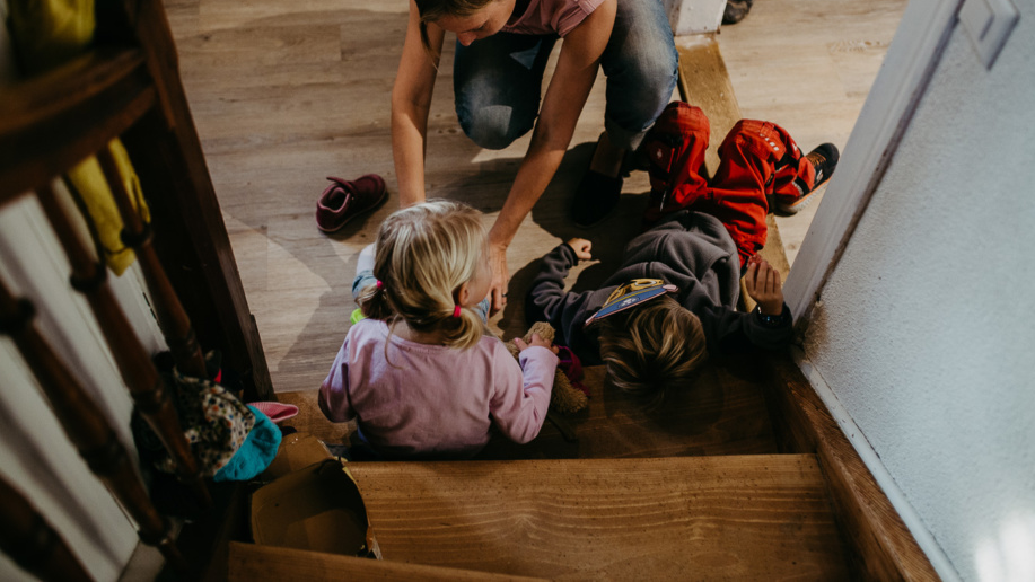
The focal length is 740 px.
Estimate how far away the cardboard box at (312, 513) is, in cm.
111.7
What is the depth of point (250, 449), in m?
0.961
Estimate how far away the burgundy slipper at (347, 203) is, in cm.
184.0
